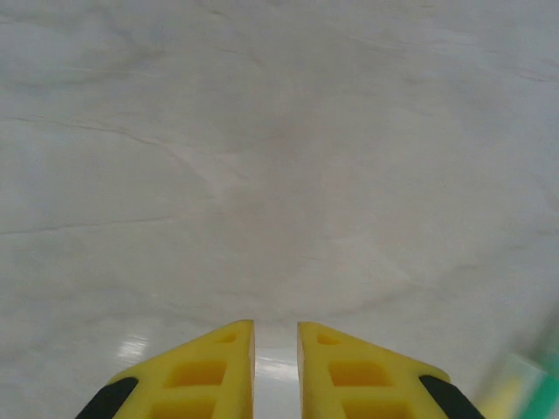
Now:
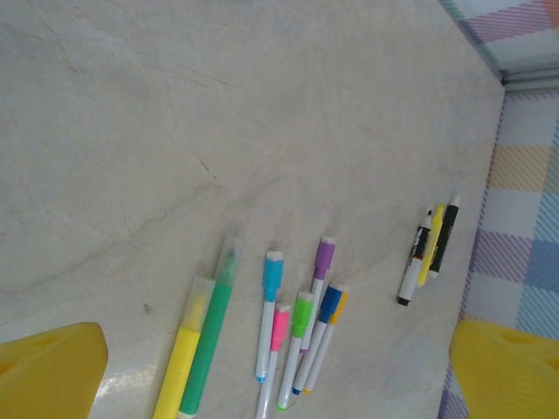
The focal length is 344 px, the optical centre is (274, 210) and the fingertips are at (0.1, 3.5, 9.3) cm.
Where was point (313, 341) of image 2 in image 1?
out of view
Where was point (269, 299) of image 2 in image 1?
out of view
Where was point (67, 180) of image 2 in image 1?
[380, 208]
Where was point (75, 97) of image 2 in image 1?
[405, 114]
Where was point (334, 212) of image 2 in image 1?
out of view
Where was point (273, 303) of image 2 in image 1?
out of view
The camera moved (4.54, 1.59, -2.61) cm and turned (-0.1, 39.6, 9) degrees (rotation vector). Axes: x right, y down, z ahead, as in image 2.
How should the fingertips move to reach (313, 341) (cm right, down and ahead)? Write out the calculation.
In image 1: out of view, so can't triangulate
Estimated depth ≈ 33.4 cm
Right of the camera = (x - centre x) * depth / focal length = (313 - 274) * 33.4 / 344 = 3.8 cm
Down from the camera = (y - centre y) * depth / focal length = (341 - 210) * 33.4 / 344 = 12.7 cm
Offset = (right, down, depth) - fingertips = (3.8, 12.7, 33.4) - (0.1, 3.5, 9.3) = (3.7, 9.2, 24.1) cm
Between the fingers? no
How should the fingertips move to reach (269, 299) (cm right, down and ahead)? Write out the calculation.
In image 1: out of view, so can't triangulate
Estimated depth ≈ 28.2 cm
Right of the camera = (x - centre x) * depth / focal length = (269 - 274) * 28.2 / 344 = -0.4 cm
Down from the camera = (y - centre y) * depth / focal length = (299 - 210) * 28.2 / 344 = 7.3 cm
Offset = (right, down, depth) - fingertips = (-0.4, 7.3, 28.2) - (0.1, 3.5, 9.3) = (-0.5, 3.8, 18.9) cm
Between the fingers? no
